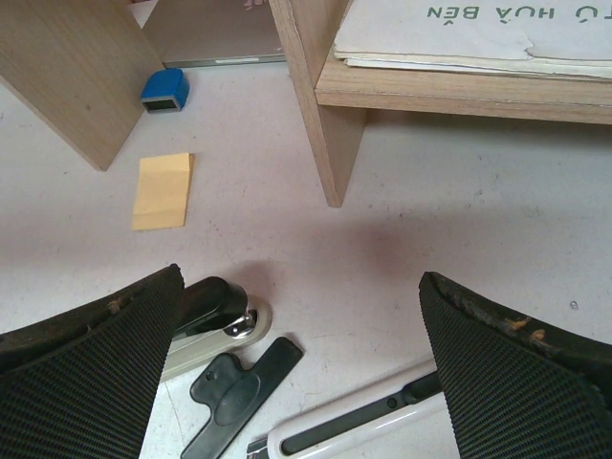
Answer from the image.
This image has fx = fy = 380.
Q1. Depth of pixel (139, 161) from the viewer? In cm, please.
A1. Looks like 38.5 cm.

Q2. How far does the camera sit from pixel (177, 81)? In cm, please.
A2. It's about 40.3 cm away.

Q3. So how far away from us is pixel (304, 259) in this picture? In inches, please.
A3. Pixel (304, 259) sits about 11.6 in away.

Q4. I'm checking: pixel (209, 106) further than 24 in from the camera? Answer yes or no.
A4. No.

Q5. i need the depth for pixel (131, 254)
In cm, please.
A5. Around 33.1 cm.

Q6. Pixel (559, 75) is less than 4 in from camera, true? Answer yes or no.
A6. No.

